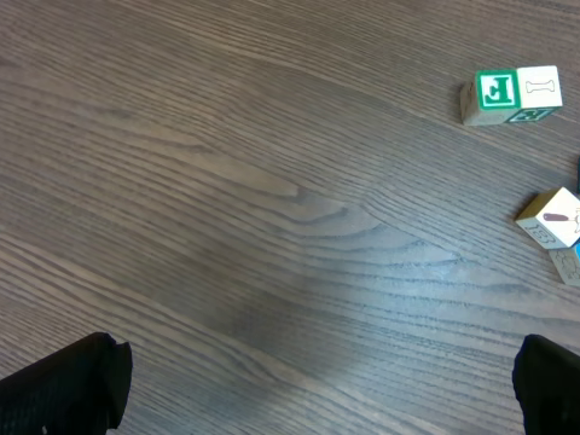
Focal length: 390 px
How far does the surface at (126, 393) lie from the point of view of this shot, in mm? 103mm
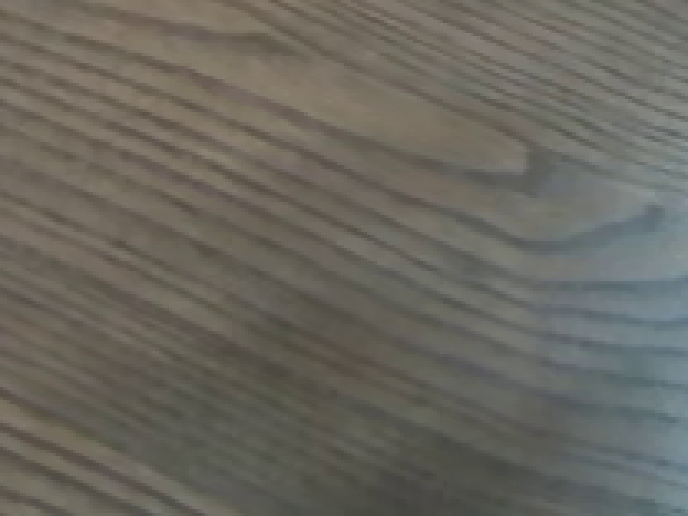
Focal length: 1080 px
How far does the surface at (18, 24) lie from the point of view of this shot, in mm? 332mm
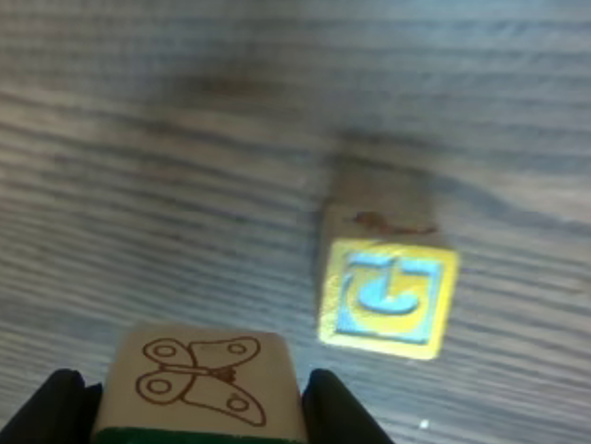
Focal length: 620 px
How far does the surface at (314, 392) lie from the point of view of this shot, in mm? 88mm
